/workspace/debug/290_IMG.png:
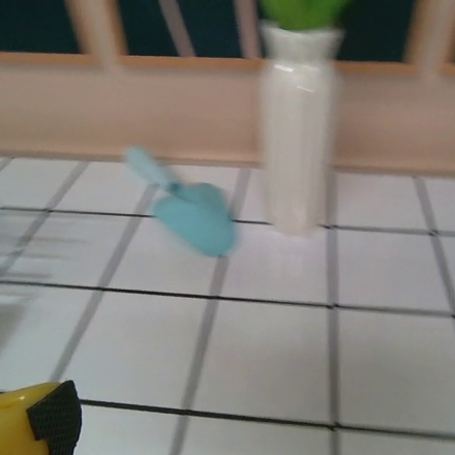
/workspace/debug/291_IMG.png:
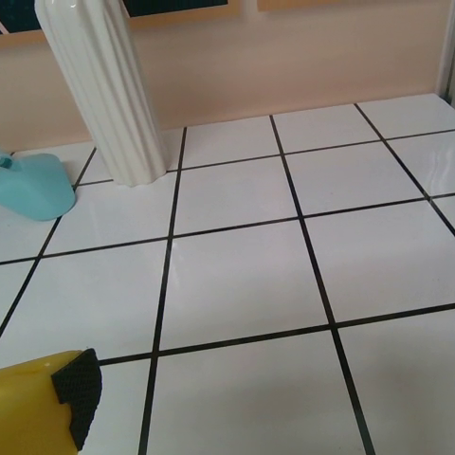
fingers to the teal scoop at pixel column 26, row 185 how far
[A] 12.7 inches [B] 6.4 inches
[A] 12.7 inches
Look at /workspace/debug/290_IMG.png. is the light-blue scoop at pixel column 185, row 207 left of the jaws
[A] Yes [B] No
[A] Yes
